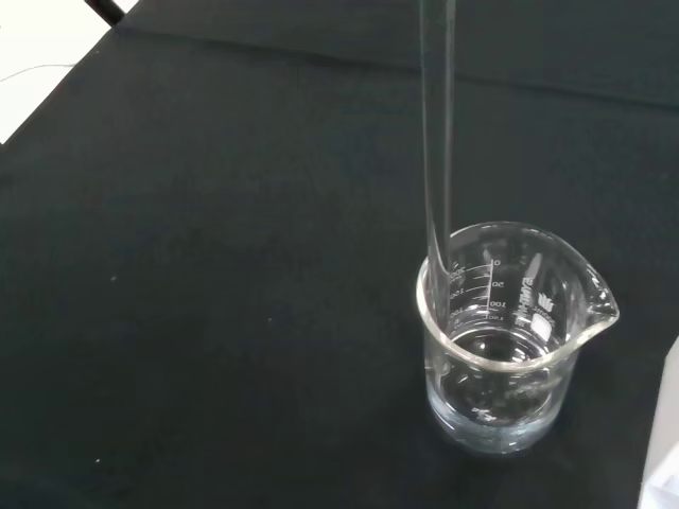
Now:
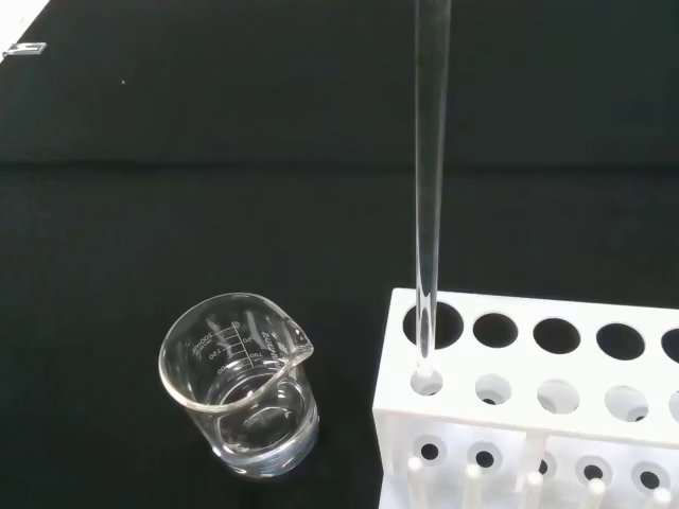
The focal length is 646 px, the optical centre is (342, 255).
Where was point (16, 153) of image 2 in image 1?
[218, 30]
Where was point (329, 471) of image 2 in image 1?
[568, 465]
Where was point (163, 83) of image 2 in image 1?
out of view
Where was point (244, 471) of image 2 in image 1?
[464, 439]
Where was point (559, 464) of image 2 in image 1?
out of view
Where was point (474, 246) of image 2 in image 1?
out of view
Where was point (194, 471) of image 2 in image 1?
[399, 423]
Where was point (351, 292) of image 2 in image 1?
[604, 252]
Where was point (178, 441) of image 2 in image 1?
[382, 384]
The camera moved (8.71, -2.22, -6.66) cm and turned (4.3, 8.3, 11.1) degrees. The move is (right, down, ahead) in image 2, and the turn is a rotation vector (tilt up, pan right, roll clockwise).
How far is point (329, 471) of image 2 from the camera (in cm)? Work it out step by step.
In image 1: (568, 465)
Lens distortion: small
With the camera's turn undone = (568, 465) rotated by (-4.3, -8.3, -11.1) degrees = (512, 471)
Shift in x = 512 - 329 = 183 px
Pixels from centre = 512 - 342 = 170 px
Depth = (focal length · move right - pixels from centre · move ahead) / shift = (646 · 8.71 - 170 · (-6.66)) / 183 = (5626.66 - (-1132.2)) / 183 = 6758.86 / 183 = 36.9 cm
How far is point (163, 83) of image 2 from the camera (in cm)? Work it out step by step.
In image 1: out of view, so can't triangulate
Depth by eye ≈ 64.4 cm
